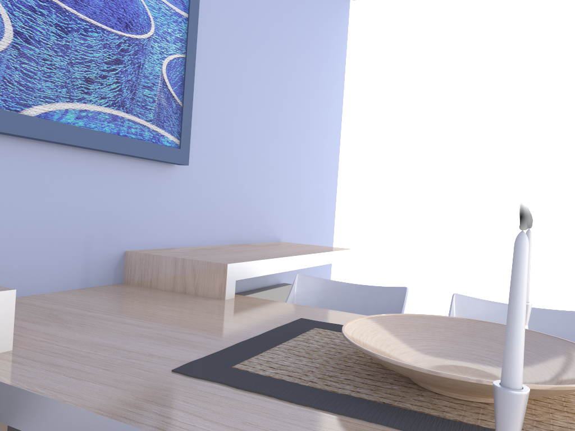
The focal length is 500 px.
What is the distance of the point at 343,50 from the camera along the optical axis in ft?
12.4

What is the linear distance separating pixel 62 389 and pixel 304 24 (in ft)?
9.18

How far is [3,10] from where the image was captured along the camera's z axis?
1.33 metres

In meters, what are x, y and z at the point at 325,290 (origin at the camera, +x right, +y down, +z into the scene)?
(0.15, 0.29, 1.94)

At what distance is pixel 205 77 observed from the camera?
88.9 inches

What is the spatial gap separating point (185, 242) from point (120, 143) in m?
0.61

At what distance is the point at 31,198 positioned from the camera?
152 centimetres

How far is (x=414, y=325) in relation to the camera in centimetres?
118

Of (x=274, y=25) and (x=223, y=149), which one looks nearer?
(x=223, y=149)

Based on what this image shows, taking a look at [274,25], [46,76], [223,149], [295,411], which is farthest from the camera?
[274,25]

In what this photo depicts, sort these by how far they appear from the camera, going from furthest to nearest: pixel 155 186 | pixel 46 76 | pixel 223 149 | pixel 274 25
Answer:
pixel 274 25 > pixel 223 149 > pixel 155 186 > pixel 46 76

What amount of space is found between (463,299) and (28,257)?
141 cm

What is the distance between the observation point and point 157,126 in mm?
1896

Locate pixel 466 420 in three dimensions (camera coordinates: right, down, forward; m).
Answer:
(0.29, 0.33, 0.79)

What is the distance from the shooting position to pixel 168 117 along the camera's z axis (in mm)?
1950

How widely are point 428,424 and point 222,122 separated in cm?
188

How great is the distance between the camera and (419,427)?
0.75 metres

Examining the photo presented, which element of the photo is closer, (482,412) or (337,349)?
(482,412)

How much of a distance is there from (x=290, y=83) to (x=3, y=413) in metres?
2.51

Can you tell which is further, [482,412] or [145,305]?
[145,305]

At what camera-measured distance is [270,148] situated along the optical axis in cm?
284

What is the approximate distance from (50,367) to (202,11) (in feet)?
5.76

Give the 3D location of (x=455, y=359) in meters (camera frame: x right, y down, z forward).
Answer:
(0.36, 0.31, 1.08)
